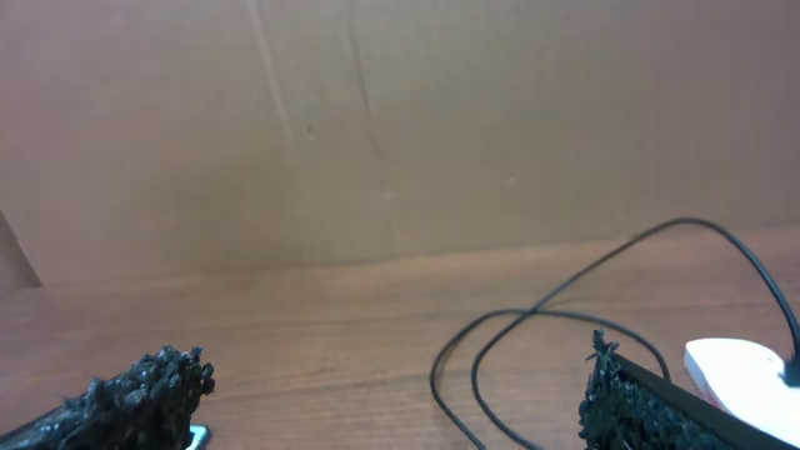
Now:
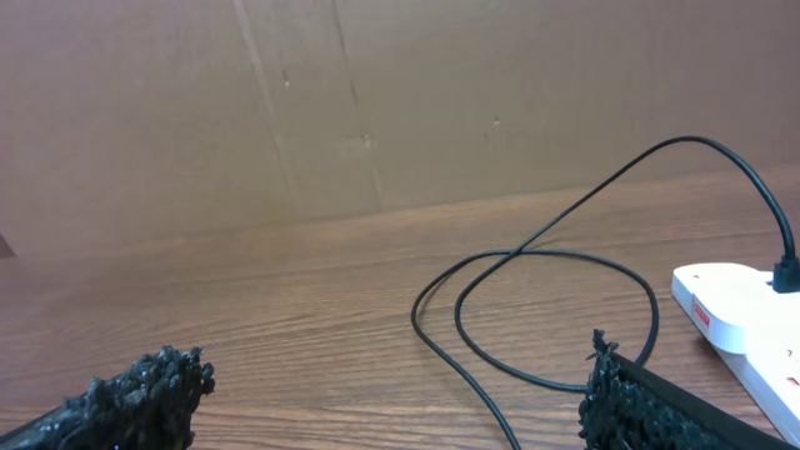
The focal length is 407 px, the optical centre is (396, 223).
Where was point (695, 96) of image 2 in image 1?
[705, 160]
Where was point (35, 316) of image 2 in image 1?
[63, 356]
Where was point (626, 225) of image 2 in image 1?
[639, 287]
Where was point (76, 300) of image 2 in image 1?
[102, 340]
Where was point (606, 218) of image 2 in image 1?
[619, 278]
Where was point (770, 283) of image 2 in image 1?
[781, 375]
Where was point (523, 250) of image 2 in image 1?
[538, 310]
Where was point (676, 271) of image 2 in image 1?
[689, 345]
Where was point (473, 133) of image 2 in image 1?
[488, 187]
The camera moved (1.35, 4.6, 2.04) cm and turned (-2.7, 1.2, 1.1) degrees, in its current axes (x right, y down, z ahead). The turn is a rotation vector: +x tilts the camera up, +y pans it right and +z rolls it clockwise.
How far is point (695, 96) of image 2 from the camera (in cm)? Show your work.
Match in image 1: (705, 160)
Lens distortion: small
Without the rotation = (705, 160) rotated by (2.7, -1.2, -1.1) degrees = (693, 136)
Parallax in y = 136 - 96 = 40 px
Pixels from centre = 136 - 223 = -87 px
Depth = (focal length × move down - pixels from centre × move ahead) / parallax = (407 × 4.6 - (-87) × 2.04) / 40 = (1872.2 - (-177.48)) / 40 = 2049.68 / 40 = 51.2 cm
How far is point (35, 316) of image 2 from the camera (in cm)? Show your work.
Match in image 1: (63, 356)
Lens distortion: small
Without the rotation = (63, 356) rotated by (2.7, -1.2, -1.1) degrees = (56, 344)
Parallax in y = 344 - 316 = 28 px
Pixels from centre = 344 - 223 = 121 px
Depth = (focal length × move down - pixels from centre × move ahead) / parallax = (407 × 4.6 - 121 × 2.04) / 28 = (1872.2 - 246.84) / 28 = 1625.36 / 28 = 58.0 cm
